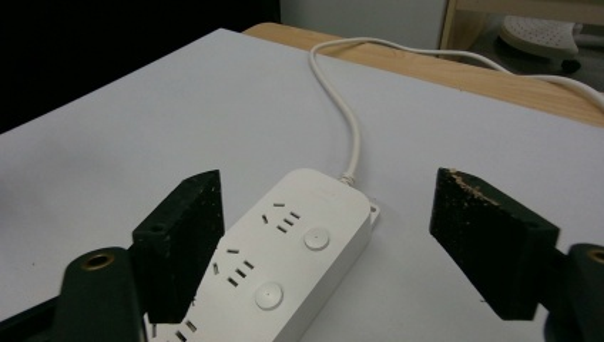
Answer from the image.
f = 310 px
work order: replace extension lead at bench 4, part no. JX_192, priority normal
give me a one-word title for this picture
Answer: workspace
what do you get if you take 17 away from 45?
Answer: 28
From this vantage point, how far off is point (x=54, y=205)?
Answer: about 0.287 metres
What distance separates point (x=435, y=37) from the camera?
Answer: about 1.207 metres
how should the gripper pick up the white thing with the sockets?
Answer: by its sides, without yanking the cord
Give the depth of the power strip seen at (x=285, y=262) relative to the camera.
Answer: about 0.182 metres
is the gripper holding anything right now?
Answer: no, it's open and empty
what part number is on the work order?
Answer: the part number is JX_192.
